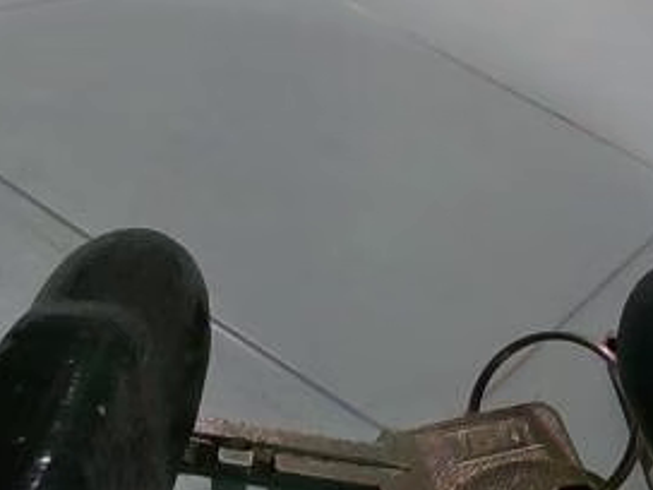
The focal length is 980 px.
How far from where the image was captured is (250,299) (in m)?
0.137

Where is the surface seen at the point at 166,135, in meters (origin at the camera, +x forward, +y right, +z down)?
(0.161, -0.026, -0.018)

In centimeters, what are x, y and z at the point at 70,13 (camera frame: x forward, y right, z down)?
(18.4, -4.8, -4.4)

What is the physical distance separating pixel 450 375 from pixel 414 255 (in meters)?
0.025

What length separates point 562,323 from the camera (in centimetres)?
15.3

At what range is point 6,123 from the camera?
0.498 ft

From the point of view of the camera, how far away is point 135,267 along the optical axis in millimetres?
95

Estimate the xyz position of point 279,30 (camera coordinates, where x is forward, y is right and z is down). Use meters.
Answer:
(0.207, -0.010, -0.046)

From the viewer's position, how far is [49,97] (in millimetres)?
160

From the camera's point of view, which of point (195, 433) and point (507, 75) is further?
point (507, 75)

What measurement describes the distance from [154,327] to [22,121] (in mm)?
76

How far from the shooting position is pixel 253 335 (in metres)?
0.131

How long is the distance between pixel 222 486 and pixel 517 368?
5.0cm

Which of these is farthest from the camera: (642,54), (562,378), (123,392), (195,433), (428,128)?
(642,54)

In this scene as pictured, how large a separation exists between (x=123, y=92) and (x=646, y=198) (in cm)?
10.6

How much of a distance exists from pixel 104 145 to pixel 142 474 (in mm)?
84

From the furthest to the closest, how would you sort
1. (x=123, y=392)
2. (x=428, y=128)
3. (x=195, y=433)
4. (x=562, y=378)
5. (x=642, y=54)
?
1. (x=642, y=54)
2. (x=428, y=128)
3. (x=562, y=378)
4. (x=195, y=433)
5. (x=123, y=392)

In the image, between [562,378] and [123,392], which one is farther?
[562,378]

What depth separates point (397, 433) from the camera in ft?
0.395

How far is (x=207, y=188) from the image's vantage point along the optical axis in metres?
0.153

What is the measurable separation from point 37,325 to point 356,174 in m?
0.097

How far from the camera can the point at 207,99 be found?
174mm
